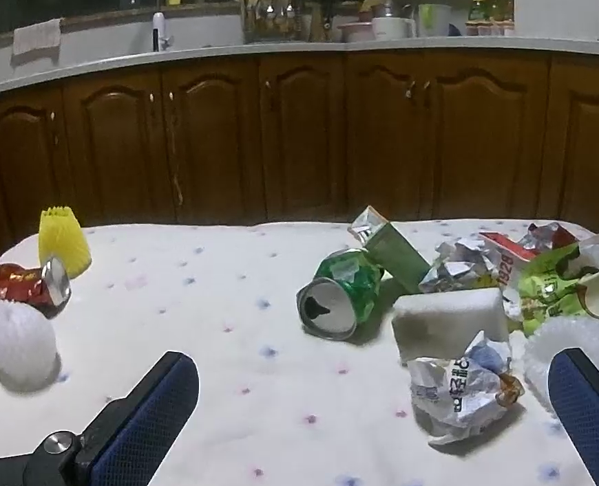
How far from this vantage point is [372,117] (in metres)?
1.493

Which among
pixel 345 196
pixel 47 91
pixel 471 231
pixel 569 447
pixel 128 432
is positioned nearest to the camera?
pixel 128 432

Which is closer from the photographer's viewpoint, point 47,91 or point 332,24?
point 47,91

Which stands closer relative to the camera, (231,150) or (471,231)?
(471,231)

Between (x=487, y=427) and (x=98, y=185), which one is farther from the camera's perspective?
(x=98, y=185)

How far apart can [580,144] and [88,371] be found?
38.52 inches

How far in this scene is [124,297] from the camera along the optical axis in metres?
0.427

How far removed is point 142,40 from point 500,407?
1.973 metres

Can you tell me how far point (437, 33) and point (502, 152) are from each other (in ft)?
2.235

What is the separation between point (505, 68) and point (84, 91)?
128.8cm

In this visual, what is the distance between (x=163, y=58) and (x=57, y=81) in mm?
381

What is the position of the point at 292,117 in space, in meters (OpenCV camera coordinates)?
(-0.036, -0.473, 1.571)

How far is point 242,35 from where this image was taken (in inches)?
71.04

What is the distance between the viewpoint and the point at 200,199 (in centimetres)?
152.7

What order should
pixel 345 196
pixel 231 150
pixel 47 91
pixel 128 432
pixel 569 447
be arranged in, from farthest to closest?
pixel 345 196
pixel 231 150
pixel 47 91
pixel 569 447
pixel 128 432

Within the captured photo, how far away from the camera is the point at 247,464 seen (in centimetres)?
23.3

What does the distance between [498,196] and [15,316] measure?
109.4cm

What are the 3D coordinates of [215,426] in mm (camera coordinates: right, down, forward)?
(-59, 122, 263)

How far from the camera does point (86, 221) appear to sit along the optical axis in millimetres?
1372

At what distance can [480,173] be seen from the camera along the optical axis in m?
1.086

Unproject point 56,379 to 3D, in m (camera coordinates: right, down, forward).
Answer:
(-0.212, 0.114, 0.306)

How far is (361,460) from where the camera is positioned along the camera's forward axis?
0.228 m

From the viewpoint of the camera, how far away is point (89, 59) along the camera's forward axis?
162.9 centimetres
